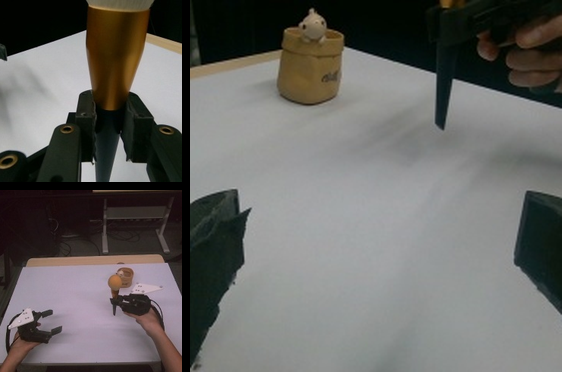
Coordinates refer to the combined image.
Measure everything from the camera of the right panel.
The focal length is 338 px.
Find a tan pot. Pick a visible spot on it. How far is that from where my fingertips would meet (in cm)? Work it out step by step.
Where the fingertips would meet: pixel (378, 208), depth: about 11.4 cm
Tan pot: pixel (310, 65), depth: about 39.3 cm
Forward = object depth - fingertip depth = 39.3 - 11.4 = 27.9 cm
Right of the fingertips: about -5.6 cm
Down from the fingertips: about -14.8 cm
Distance = sqrt(forward^2 + right^2 + down^2) = sqrt(27.9^2 + (-5.6)^2 + (-14.8)^2) = 32.1 cm
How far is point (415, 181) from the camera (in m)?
0.311
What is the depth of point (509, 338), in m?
0.192
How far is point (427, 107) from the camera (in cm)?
46.1
